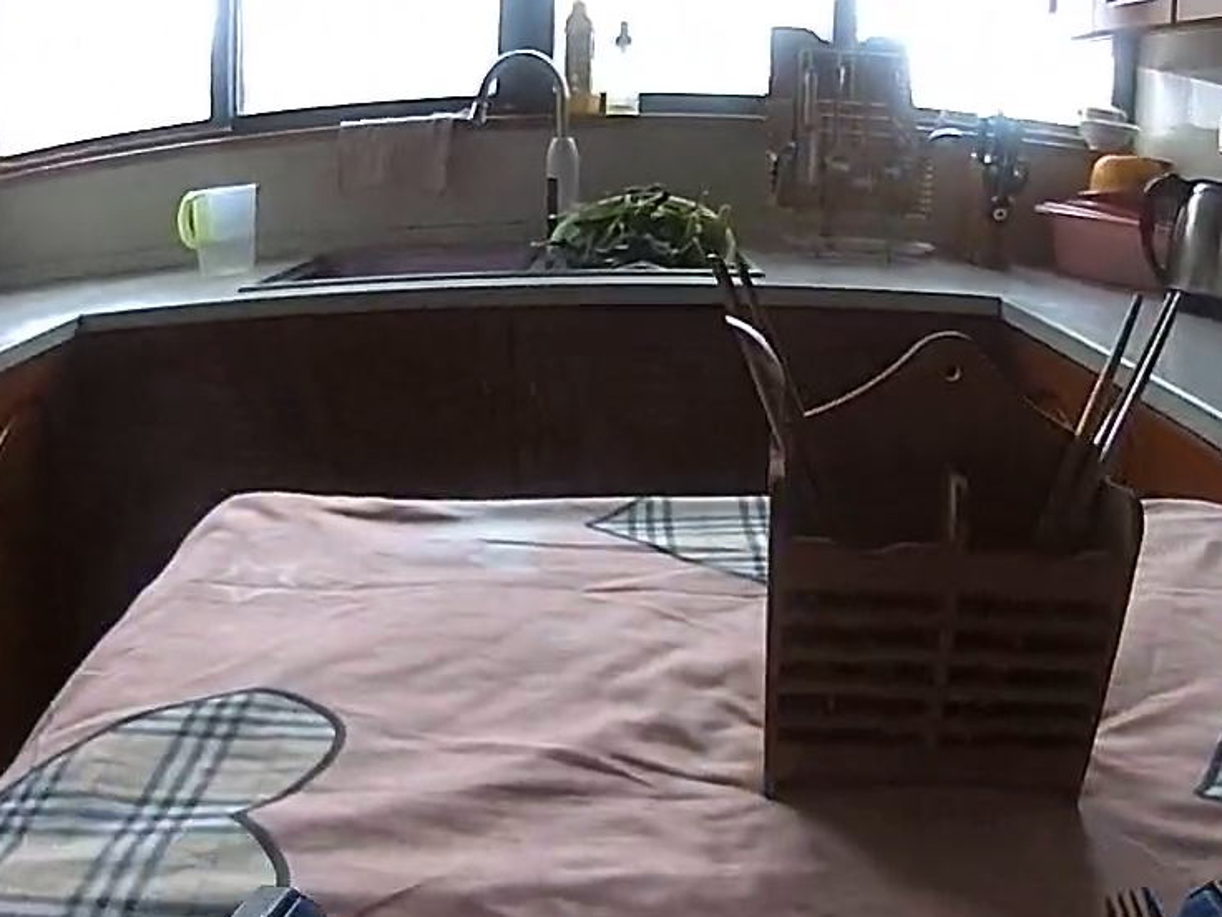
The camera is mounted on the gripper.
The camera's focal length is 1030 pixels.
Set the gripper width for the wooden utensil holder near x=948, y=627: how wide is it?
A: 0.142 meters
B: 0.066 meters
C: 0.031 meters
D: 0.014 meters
A: 0.142 meters
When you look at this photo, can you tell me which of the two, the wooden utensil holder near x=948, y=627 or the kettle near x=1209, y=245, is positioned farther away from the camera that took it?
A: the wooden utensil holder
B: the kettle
B: the kettle
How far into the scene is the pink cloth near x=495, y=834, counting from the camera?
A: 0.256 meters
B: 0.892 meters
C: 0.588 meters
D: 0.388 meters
D: 0.388 meters
